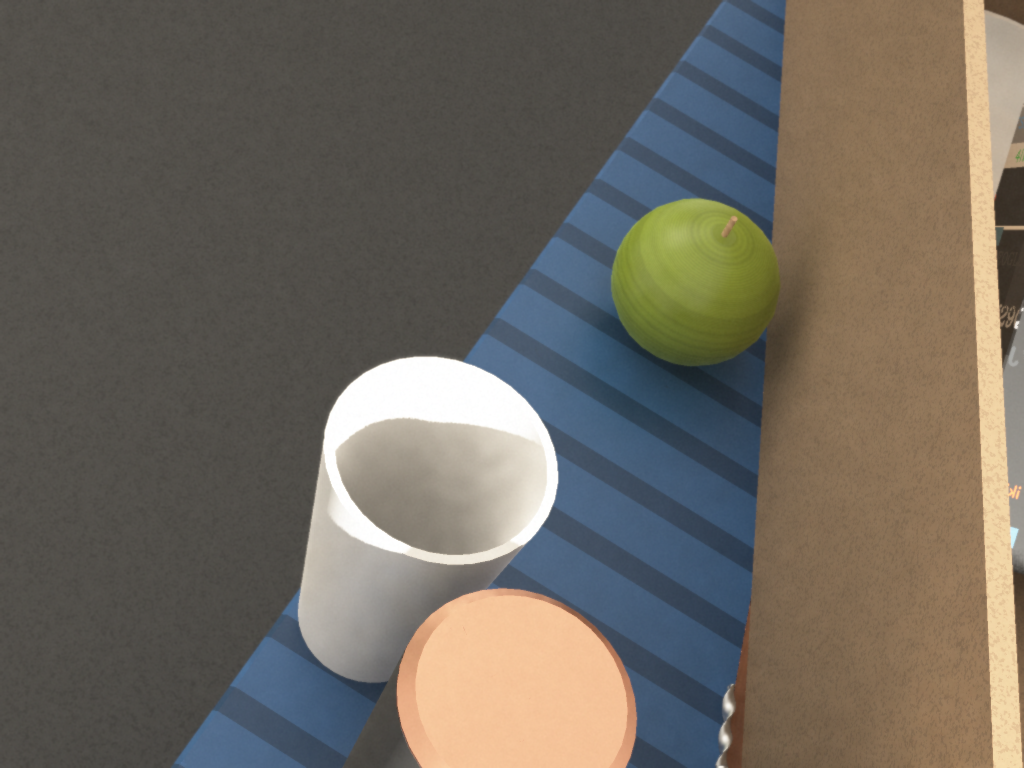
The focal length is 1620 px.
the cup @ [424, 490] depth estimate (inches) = 21.2
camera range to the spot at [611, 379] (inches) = 25.5
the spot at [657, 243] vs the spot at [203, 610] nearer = spot at [657, 243]
